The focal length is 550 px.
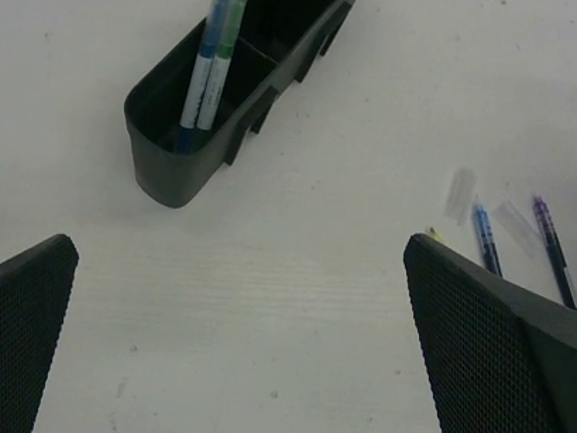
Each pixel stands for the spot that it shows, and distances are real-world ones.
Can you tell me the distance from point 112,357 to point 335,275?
156mm

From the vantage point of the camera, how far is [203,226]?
0.38 metres

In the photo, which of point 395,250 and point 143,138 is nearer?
point 143,138

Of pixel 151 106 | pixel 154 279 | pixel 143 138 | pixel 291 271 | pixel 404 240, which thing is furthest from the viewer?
pixel 404 240

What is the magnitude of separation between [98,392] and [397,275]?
0.698ft

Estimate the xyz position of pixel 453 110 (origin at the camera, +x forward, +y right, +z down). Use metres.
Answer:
(0.454, 0.136, -0.087)

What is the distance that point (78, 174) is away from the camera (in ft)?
1.20

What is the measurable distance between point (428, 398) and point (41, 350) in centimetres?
31.0

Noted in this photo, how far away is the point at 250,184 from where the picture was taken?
393mm

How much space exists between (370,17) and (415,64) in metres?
0.06

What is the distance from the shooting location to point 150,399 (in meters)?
0.34

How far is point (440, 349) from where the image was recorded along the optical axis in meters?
0.12

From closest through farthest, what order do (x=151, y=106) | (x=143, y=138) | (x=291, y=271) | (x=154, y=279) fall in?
(x=143, y=138) → (x=151, y=106) → (x=154, y=279) → (x=291, y=271)

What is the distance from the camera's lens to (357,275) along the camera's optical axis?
0.39 m

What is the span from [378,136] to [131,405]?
0.26 metres

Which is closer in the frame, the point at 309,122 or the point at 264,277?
the point at 264,277

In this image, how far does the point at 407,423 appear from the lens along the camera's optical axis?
0.37 meters

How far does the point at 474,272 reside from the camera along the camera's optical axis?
0.12 m

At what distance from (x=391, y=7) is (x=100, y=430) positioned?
1.292 ft

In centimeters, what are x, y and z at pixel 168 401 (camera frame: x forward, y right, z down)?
(34.0, -7.3, 11.2)

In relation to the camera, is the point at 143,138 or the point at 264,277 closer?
the point at 143,138

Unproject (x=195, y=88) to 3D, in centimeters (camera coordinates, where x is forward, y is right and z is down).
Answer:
(32.4, -5.6, -7.7)

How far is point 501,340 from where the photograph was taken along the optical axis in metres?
0.10
